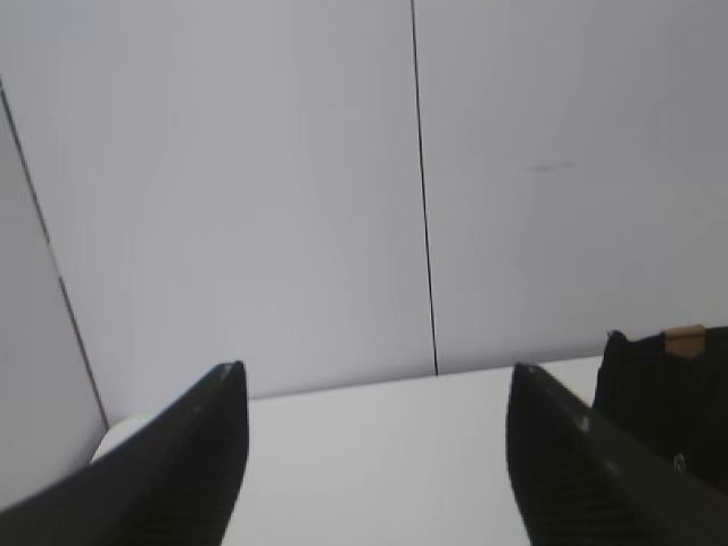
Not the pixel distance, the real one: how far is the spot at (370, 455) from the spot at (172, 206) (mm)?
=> 326 mm
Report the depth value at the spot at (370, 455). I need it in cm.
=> 56.9 cm
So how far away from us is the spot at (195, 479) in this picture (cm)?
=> 9.0 cm
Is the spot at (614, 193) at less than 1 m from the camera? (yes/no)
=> Yes
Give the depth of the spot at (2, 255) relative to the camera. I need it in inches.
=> 20.0 in
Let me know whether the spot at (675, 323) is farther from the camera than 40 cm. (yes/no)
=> Yes
